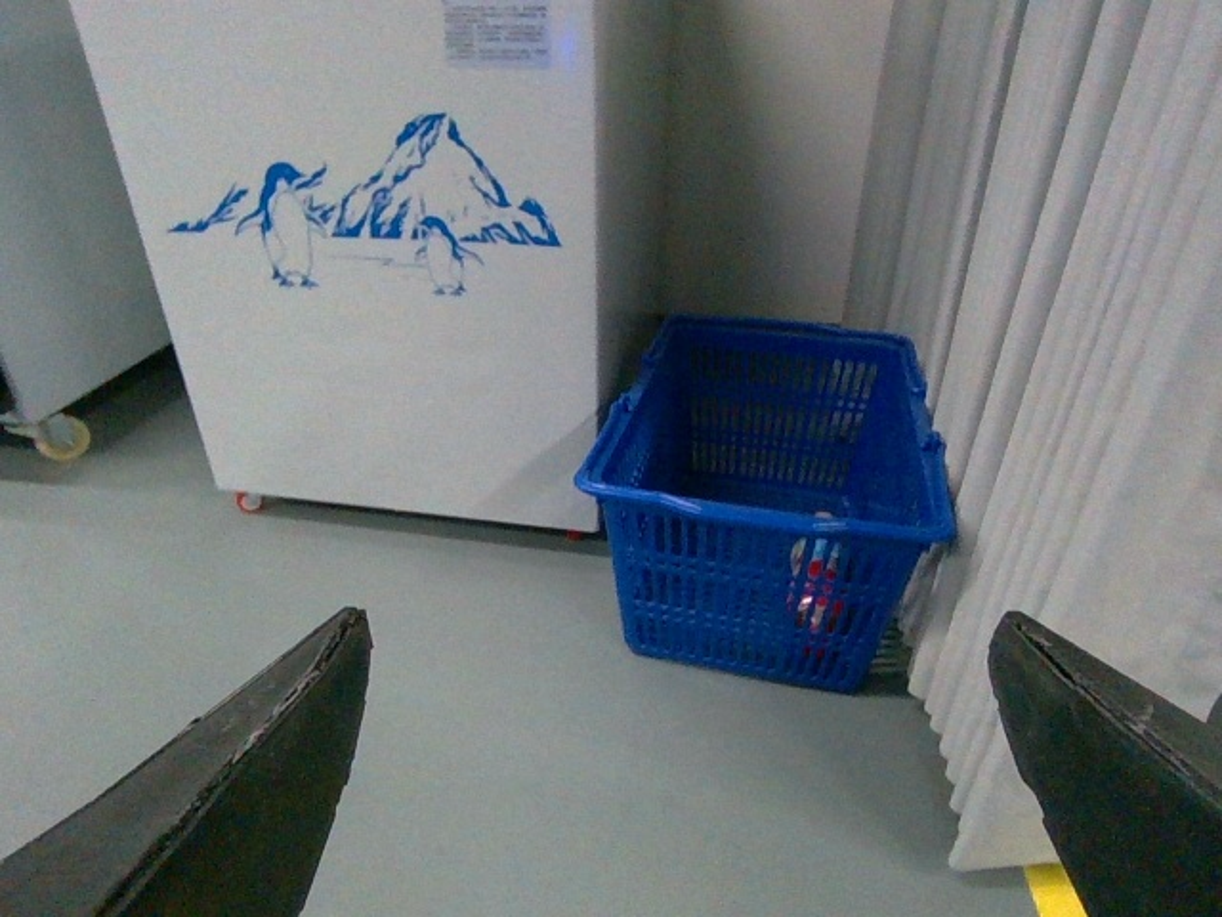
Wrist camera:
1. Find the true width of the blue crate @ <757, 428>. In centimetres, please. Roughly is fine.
~33 centimetres
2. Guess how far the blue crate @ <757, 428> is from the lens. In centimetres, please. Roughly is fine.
~105 centimetres
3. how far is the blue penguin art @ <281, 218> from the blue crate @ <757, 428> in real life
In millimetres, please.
~641 millimetres
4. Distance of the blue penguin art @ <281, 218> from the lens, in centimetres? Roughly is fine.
~79 centimetres
